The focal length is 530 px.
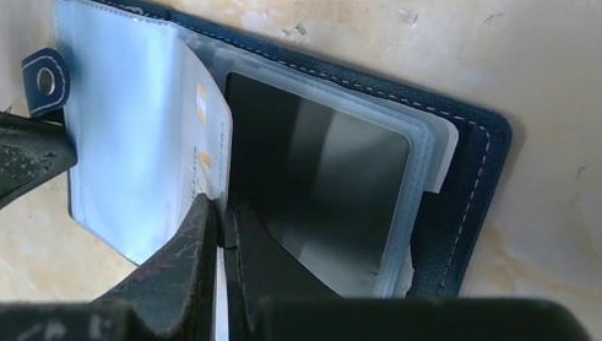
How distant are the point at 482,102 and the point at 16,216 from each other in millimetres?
250

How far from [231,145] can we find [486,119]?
69mm

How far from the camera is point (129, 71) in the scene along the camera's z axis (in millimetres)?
171

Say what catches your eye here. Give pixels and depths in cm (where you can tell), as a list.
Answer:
- clear sleeves (121, 125)
- dark card (316, 180): 13.9 cm

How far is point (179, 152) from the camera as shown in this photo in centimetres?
17.3

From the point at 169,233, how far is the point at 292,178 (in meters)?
0.068

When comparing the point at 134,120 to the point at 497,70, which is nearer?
the point at 497,70

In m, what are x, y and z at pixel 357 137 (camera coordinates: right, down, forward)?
(0.013, -0.008, 0.128)

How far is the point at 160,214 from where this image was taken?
18.9cm

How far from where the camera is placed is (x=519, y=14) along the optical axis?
105mm

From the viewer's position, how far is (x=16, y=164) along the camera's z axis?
0.622 ft

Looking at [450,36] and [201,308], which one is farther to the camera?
[450,36]

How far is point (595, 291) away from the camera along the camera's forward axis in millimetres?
115

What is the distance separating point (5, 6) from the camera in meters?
0.212

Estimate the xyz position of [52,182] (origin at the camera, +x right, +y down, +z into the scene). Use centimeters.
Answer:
(-11.6, 0.6, 23.7)

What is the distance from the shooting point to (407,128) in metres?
0.120

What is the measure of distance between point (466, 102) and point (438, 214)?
0.086 ft

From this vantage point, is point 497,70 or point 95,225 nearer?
point 497,70
